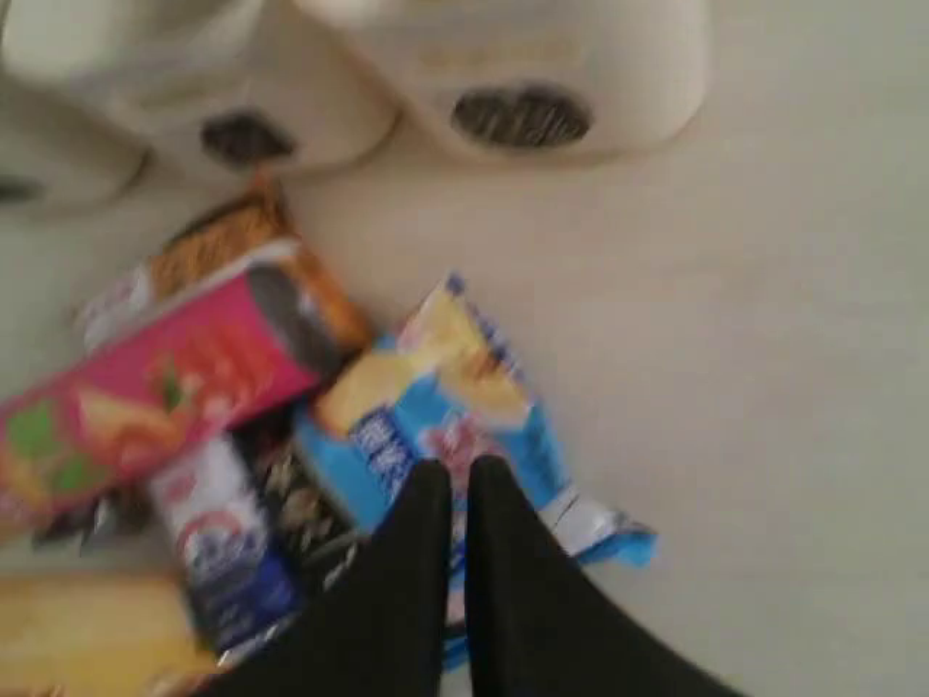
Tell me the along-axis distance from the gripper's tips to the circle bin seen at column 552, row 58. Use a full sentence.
Only counting the approach direction, the circle bin seen at column 552, row 58 is forward of the fingertip plane by 8.6 in.
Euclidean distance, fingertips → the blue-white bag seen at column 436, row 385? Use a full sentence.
The blue-white bag seen at column 436, row 385 sits 8.6 in from the gripper's fingertips.
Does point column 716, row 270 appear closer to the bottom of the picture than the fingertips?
No.
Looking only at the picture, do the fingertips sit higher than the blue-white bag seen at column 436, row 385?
No.
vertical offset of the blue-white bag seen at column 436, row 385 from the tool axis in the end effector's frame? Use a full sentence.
The up/down offset of the blue-white bag seen at column 436, row 385 from the tool axis, in the gripper's own frame, is 3.0 in down.
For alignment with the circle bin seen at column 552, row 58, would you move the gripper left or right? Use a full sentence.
Horizontally, the circle bin seen at column 552, row 58 is offset from the gripper to the right.
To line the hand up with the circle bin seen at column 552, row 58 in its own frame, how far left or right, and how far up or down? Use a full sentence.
The alignment correction needed for the circle bin seen at column 552, row 58 in the end effector's frame is 1.6 in right and 2.7 in up.
